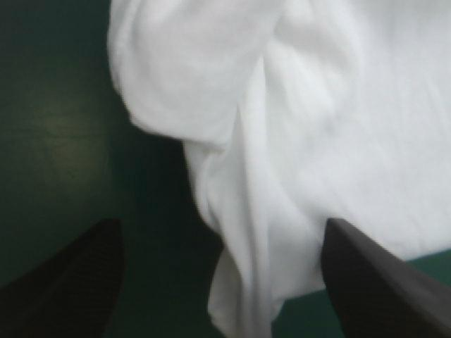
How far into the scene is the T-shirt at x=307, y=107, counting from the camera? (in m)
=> 0.110m
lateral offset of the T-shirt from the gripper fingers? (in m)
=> 0.025m right
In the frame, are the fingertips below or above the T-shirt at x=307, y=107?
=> below
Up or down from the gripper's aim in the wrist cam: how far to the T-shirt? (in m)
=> 0.046m up
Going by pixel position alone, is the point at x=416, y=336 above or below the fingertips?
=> below
